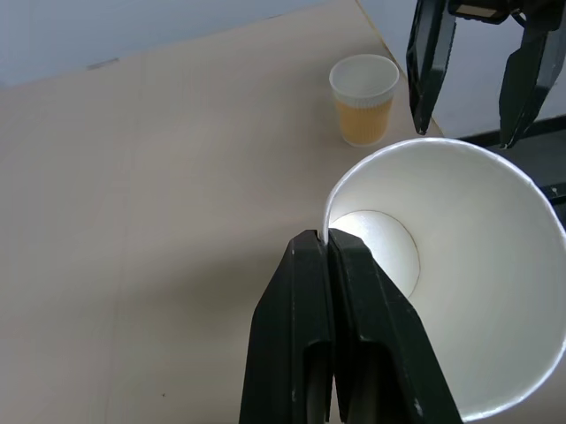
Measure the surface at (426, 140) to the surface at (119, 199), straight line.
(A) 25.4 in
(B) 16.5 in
(B)

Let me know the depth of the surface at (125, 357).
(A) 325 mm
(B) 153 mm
(A)

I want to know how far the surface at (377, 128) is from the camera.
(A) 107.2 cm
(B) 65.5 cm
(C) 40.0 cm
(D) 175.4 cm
(C)

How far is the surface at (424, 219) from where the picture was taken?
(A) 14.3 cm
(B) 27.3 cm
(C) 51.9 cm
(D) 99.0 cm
(A)

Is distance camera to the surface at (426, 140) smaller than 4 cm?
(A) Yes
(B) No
(B)

